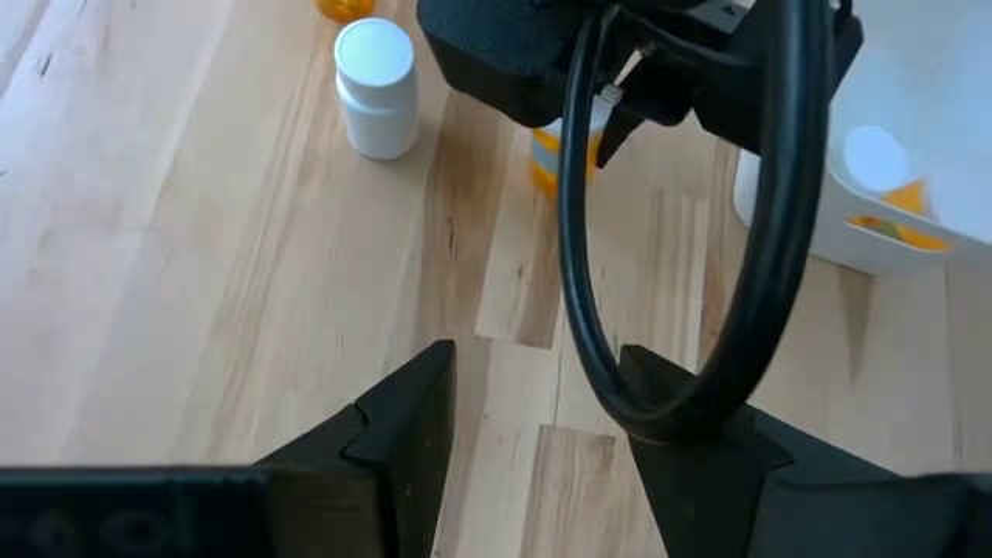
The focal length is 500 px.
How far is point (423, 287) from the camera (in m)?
0.278
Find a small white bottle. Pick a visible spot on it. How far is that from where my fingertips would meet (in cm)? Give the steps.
Where the fingertips would meet: at (546, 371), depth ≈ 11.0 cm
Small white bottle: at (374, 45), depth ≈ 22.8 cm
Forward = object depth − fingertip depth = 22.8 − 11.0 = 11.8 cm
Right of the fingertips ≈ -6.7 cm
Down from the fingertips ≈ -12.8 cm
Total distance = √(forward² + right² + down²) = √(11.8² + (-6.7)² + (-12.8)²) = 18.7 cm
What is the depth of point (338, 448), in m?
0.064
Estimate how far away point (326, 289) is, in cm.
26.9
